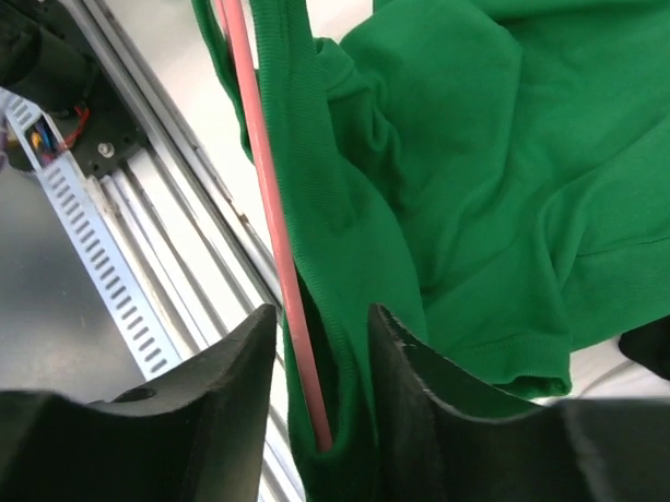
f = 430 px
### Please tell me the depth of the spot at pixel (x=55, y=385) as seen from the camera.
In this image, the depth of the spot at pixel (x=55, y=385) is roughly 0.386 m.

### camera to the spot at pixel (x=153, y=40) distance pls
The distance from the camera to the spot at pixel (x=153, y=40) comes out to 0.405 m.

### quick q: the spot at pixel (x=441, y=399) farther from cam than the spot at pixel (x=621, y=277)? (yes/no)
No.

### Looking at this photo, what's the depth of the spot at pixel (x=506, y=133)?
Relative to the camera, the spot at pixel (x=506, y=133) sits at a depth of 0.292 m.

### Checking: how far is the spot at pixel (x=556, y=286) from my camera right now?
The range from the camera to the spot at pixel (x=556, y=286) is 0.262 m.

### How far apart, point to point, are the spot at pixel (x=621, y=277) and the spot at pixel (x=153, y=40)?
The spot at pixel (x=621, y=277) and the spot at pixel (x=153, y=40) sit about 0.434 m from each other.

